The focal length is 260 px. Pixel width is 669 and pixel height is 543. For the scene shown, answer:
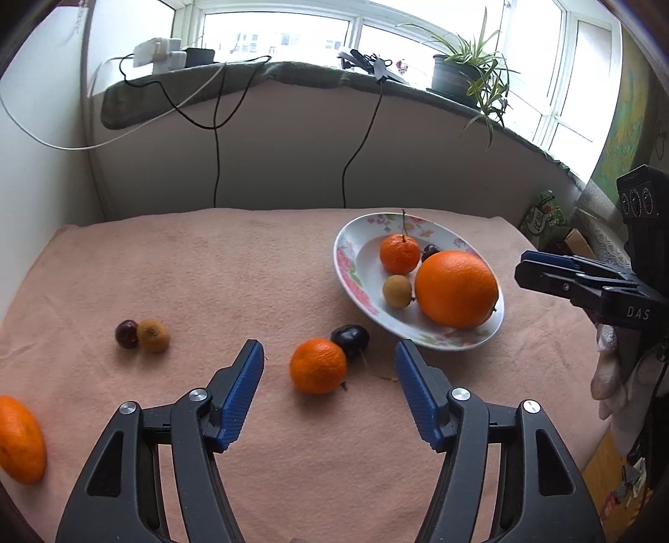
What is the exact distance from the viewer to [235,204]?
43.0 centimetres

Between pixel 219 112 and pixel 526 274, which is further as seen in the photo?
pixel 219 112

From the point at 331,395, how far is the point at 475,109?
0.635 metres

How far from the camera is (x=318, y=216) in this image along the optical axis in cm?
32.1

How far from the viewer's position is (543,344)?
8.37 inches

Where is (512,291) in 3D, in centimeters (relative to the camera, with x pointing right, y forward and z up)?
(24.0, 27.5, -1.8)

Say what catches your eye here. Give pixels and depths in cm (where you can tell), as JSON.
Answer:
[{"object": "dark cherry", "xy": [351, 339], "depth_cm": 17.7}, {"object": "brown longan", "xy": [397, 291], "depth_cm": 20.8}, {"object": "snack packet", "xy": [543, 217], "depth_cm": 60.5}, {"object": "flowered plate", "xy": [347, 267], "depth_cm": 22.1}, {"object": "potted plant", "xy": [464, 71]}]

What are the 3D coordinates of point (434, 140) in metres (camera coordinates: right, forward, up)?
(0.213, 0.437, 0.280)

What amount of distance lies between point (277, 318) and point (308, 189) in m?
0.314

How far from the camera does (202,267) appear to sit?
22.6cm

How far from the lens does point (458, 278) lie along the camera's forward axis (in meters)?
0.177

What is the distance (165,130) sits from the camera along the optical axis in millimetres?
303

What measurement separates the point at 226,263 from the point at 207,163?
0.796 ft

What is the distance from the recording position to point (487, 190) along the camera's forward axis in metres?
0.563

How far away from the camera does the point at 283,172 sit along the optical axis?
16.34 inches

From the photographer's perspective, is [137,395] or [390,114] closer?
[137,395]

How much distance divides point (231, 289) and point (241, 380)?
0.145 meters
